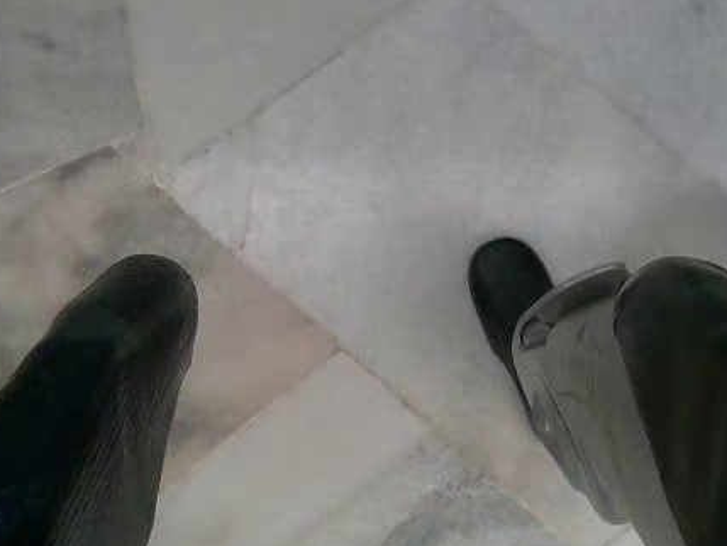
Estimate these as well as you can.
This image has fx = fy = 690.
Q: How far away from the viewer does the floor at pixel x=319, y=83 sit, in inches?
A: It's about 23.6 inches away.
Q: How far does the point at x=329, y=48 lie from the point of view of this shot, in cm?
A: Looks like 59.6 centimetres.
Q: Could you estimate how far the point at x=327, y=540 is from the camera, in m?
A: 0.630 metres or so.
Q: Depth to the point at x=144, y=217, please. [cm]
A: It's 62.1 centimetres away.
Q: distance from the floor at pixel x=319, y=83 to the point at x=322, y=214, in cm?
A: Roughly 11.5 centimetres in a straight line.
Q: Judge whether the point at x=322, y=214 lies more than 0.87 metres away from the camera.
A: No
